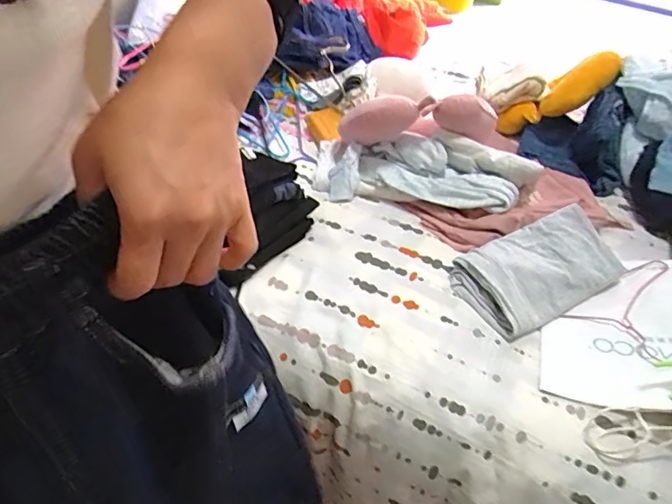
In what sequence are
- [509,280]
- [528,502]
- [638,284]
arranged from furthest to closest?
[638,284], [509,280], [528,502]

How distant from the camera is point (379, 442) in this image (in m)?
0.69

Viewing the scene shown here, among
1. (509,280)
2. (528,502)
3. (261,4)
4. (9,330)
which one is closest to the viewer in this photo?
(9,330)

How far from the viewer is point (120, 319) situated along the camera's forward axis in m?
0.28

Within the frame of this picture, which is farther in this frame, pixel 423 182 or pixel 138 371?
pixel 423 182

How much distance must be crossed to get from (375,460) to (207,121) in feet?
1.94

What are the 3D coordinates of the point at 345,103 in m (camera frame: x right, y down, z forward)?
(0.022, -0.346, 1.169)

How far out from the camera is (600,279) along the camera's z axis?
812 millimetres

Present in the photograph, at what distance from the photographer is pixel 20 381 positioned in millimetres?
241

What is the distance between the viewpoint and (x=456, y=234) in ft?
2.92

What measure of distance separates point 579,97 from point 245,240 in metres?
1.05

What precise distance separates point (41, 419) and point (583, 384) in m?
0.69

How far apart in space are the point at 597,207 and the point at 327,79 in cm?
66.6

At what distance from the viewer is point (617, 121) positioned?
3.584ft

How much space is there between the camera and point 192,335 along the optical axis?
0.32 meters

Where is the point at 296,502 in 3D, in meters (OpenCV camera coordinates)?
(-0.039, 0.246, 0.489)

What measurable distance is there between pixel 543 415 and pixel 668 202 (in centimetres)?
58.4

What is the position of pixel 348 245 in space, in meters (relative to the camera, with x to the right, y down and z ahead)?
(0.021, -0.012, 0.844)

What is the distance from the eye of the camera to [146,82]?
23.6 centimetres

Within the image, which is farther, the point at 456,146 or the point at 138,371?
the point at 456,146

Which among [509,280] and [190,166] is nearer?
[190,166]

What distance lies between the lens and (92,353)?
0.881 ft

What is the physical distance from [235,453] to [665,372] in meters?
0.61
